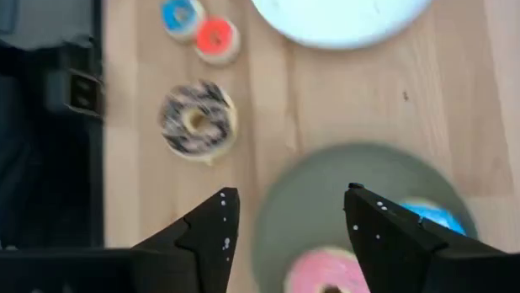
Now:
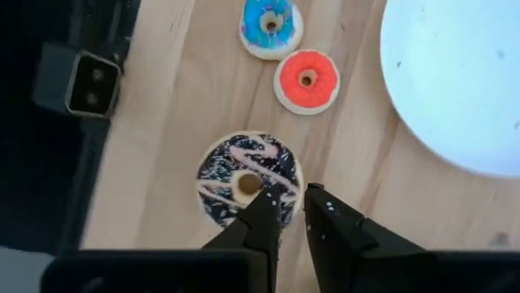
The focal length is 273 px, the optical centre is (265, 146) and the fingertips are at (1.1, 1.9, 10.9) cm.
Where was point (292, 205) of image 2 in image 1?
[227, 119]
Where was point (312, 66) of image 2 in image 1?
[215, 28]
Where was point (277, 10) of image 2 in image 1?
[182, 6]
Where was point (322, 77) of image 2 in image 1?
[223, 32]
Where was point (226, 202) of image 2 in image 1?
[183, 135]
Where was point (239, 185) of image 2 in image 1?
[190, 123]
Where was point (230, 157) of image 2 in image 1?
[177, 103]
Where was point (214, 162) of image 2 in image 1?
[169, 111]
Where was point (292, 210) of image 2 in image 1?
[229, 123]
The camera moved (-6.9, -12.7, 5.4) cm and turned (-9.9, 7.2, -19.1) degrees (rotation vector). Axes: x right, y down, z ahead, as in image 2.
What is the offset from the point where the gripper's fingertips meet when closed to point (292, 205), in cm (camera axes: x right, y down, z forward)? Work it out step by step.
Match in image 1: (227, 119)
Lens distortion: small
Corrected for the turn = (227, 119) rotated by (9.9, -7.2, 19.1) degrees = (210, 52)
Shift in y = 52 − 205 = -153 px
Pixels from centre = 52 − 146 = -94 px
Depth = (focal length × move down − pixels from centre × move ahead) / shift = (273 × (-12.7) − (-94) × 5.4) / (-153) = (-3467.1 − (-507.6)) / (-153) = -2959.5 / (-153) = 19.3 cm
Right of the camera = (x − centre x) × depth / focal length = (292 − 265) × 19.3 / 273 = 1.9 cm
Down from the camera = (y − centre y) × depth / focal length = (205 − 146) × 19.3 / 273 = 4.2 cm
Offset = (right, down, depth) − fingertips = (1.9, 4.2, 19.3) − (1.1, 1.9, 10.9) = (0.8, 2.3, 8.4) cm
Between the fingers? no
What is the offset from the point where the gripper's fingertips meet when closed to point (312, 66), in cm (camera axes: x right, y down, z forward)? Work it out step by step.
Match in image 1: (215, 28)
Lens distortion: small
Corrected for the turn = (215, 28) rotated by (9.9, -7.2, 19.1) degrees = (228, -54)
Shift in y = -54 − 66 = -120 px
Pixels from centre = -54 − 146 = -200 px
Depth = (focal length × move down − pixels from centre × move ahead) / shift = (273 × (-12.7) − (-200) × 5.4) / (-120) = (-3467.1 − (-1080)) / (-120) = -2387.1 / (-120) = 19.9 cm
Right of the camera = (x − centre x) × depth / focal length = (312 − 265) × 19.9 / 273 = 3.4 cm
Down from the camera = (y − centre y) × depth / focal length = (66 − 146) × 19.9 / 273 = -5.8 cm
Offset = (right, down, depth) − fingertips = (3.4, -5.8, 19.9) − (1.1, 1.9, 10.9) = (2.3, -7.7, 9.0) cm
Between the fingers? no
